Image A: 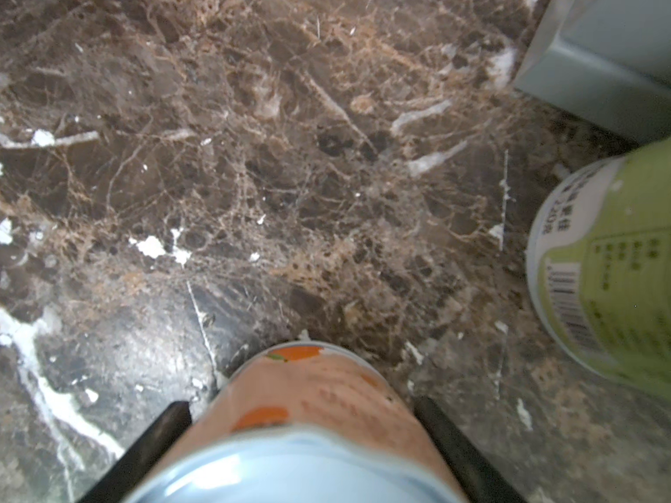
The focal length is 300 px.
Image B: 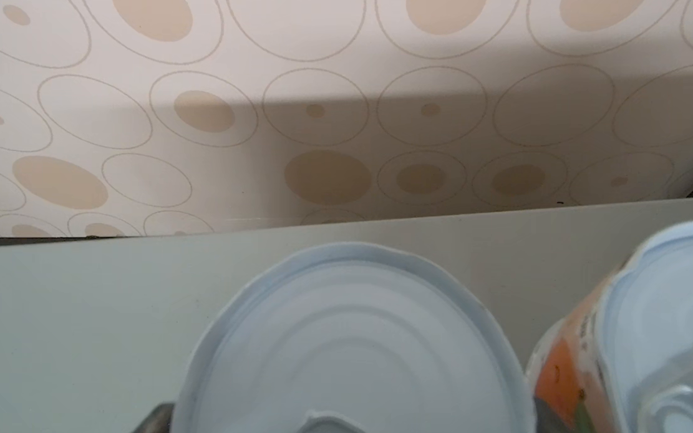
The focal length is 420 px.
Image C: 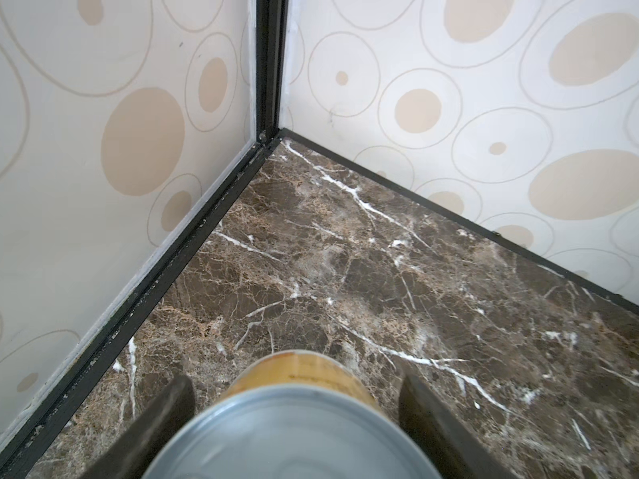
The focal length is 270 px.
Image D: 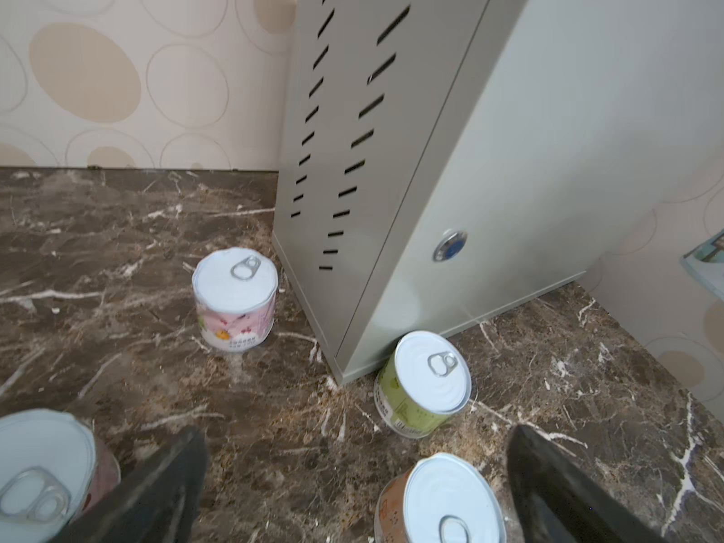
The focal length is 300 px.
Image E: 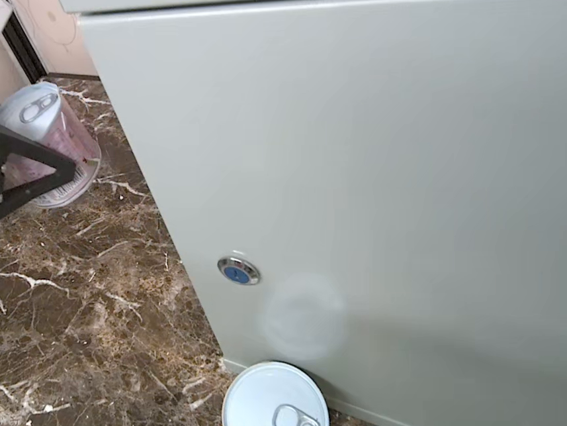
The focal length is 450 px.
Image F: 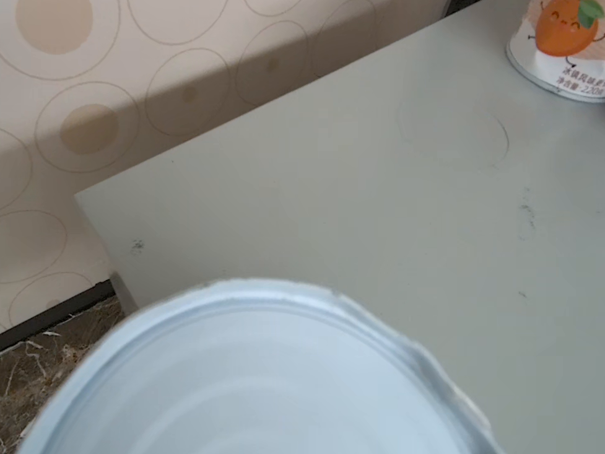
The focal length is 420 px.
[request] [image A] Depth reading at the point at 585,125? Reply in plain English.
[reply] Maybe 118 mm.
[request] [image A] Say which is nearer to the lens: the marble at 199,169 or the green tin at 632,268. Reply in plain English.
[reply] I'd say the green tin.
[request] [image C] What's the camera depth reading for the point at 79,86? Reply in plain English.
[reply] That's 175 mm.
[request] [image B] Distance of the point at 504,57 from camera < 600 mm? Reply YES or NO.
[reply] YES
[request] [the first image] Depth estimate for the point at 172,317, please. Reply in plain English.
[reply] That's 107 mm.
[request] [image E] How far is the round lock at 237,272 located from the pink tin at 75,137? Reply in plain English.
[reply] Somewhere around 162 mm.
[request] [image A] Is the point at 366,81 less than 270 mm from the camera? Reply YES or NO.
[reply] YES
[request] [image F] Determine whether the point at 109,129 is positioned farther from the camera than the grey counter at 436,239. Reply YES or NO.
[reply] YES
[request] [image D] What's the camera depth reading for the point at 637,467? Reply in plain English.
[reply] About 351 mm.
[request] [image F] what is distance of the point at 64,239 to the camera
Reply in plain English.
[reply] The point at 64,239 sits about 466 mm away.
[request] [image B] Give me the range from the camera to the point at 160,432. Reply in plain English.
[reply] It's 86 mm away.
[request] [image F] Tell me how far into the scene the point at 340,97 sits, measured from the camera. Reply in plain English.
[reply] That's 239 mm.
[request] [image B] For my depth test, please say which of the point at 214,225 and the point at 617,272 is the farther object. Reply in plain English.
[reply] The more distant is the point at 214,225.
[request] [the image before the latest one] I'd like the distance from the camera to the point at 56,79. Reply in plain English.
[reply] Roughly 794 mm.
